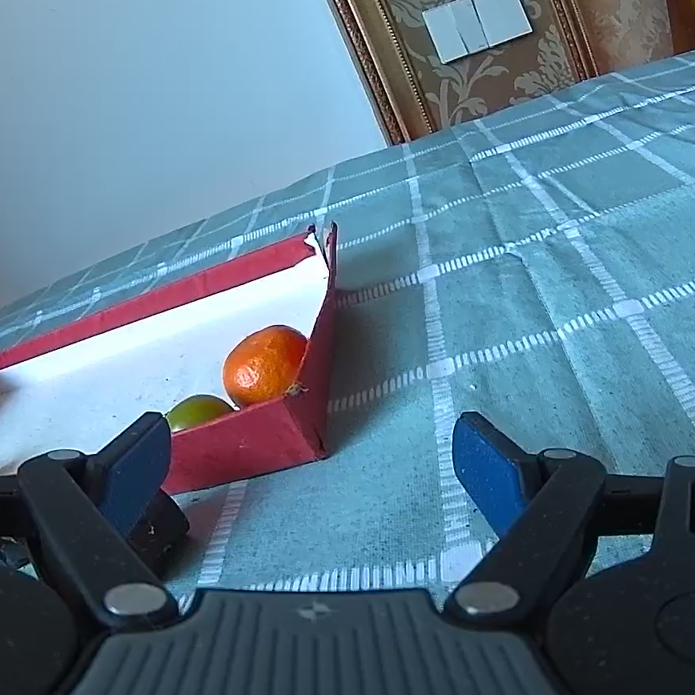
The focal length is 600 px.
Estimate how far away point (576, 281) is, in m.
0.272
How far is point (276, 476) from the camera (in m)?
0.237
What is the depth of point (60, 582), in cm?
6.3
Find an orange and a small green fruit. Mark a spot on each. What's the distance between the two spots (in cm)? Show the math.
Orange: pixel (263, 366), depth ≈ 26.0 cm
Small green fruit: pixel (196, 409), depth ≈ 24.9 cm
Offset in the image plane ≈ 3.3 cm
Depth offset = 26.0 - 24.9 = 1.1 cm
Distance = sqrt(offset in the image plane^2 + depth offset^2) = sqrt(3.3^2 + 1.1^2) = 3.5 cm
